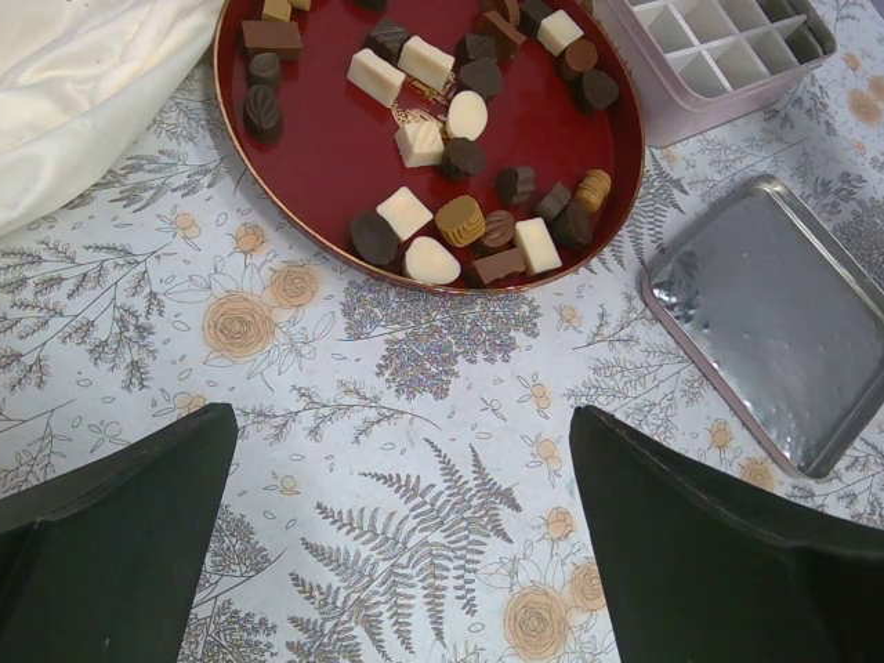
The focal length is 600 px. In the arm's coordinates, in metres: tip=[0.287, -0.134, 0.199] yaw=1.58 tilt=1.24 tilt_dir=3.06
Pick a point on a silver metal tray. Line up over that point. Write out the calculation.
Silver metal tray: pixel (793, 332)
Going straight down, the gripper lands at: (318, 491)
Error right in the picture ≈ 0.348 m
Error up in the picture ≈ 0.126 m
Picture right, in the arm's axes = (cos(yaw), sin(yaw)) = (cos(1.58), sin(1.58)) = (-0.009, 1.000)
Picture up, in the arm's axes = (-sin(yaw), cos(yaw)) = (-1.000, -0.009)
Move = error right × picture right + error up × picture up = 0.348 × (-0.009, 1.000) + 0.126 × (-1.000, -0.009) = (-0.129, 0.347) m
Goal = tip + move = (0.287, -0.134) + (-0.129, 0.347) = (0.158, 0.213) m
Length of the move = √((-0.129)² + 0.347²) = 0.370 m
Lined up to begin with (within 0.02 m)? 0.370 ≥ 0.02, so no
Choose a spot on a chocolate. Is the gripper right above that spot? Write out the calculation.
Chocolate: pixel (260, 111)
Going straight down, the gripper lands at: (318, 491)
Error right in the picture ≈ -0.052 m
Error up in the picture ≈ 0.224 m
Picture right, in the arm's axes = (cos(yaw), sin(yaw)) = (cos(1.58), sin(1.58)) = (-0.009, 1.000)
Picture up, in the arm's axes = (-sin(yaw), cos(yaw)) = (-1.000, -0.009)
Move = error right × picture right + error up × picture up = -0.052 × (-0.009, 1.000) + 0.224 × (-1.000, -0.009) = (-0.224, -0.054) m
Goal = tip + move = (0.287, -0.134) + (-0.224, -0.054) = (0.063, -0.188) m
Length of the move = √((-0.224)² + (-0.054)²) = 0.230 m
Lined up (within 0.02 m)? 0.230 ≥ 0.02, so no
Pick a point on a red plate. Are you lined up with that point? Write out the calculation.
Red plate: pixel (329, 171)
Going straight down, the gripper lands at: (318, 491)
Error right in the picture ≈ -0.005 m
Error up in the picture ≈ 0.198 m
Picture right, in the arm's axes = (cos(yaw), sin(yaw)) = (cos(1.58), sin(1.58)) = (-0.009, 1.000)
Picture up, in the arm's axes = (-sin(yaw), cos(yaw)) = (-1.000, -0.009)
Move = error right × picture right + error up × picture up = -0.005 × (-0.009, 1.000) + 0.198 × (-1.000, -0.009) = (-0.198, -0.007) m
Goal = tip + move = (0.287, -0.134) + (-0.198, -0.007) = (0.089, -0.141) m
Length of the move = √((-0.198)² + (-0.007)²) = 0.198 m
Lined up (within 0.02 m)? 0.198 ≥ 0.02, so no
